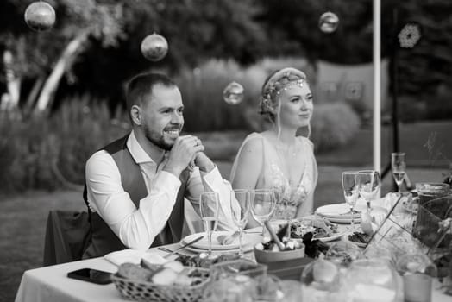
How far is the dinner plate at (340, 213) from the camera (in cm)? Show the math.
Edge pixels: (314, 211), (360, 214)
Real size ≈ 22.2 cm
Size in the image = √((360 - 314)² + (214 - 211)²) = 46 px
Focal length ≈ 570 px
Depth = focal length × real size / size in the image = 570 × 22.2 / 46 = 275.1 cm
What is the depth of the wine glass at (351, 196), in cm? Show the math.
Edge pixels: (346, 171), (352, 228)
Real size ≈ 23.0 cm
Size in the image = √((352 - 346)² + (228 - 171)²) = 57 px
Depth = focal length × real size / size in the image = 570 × 23.0 / 57 = 230.0 cm
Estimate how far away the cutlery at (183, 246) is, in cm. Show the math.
Edge pixels: (164, 257), (203, 235)
Real size ≈ 17.0 cm
Size in the image = √((203 - 164)² + (257 - 235)²) = 45 px
Depth = focal length × real size / size in the image = 570 × 17.0 / 45 = 215.3 cm
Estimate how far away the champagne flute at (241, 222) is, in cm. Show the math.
Edge pixels: (240, 189), (240, 256)
Real size ≈ 23.7 cm
Size in the image = 256 - 189 = 67 px
Depth = focal length × real size / size in the image = 570 × 23.7 / 67 = 201.6 cm
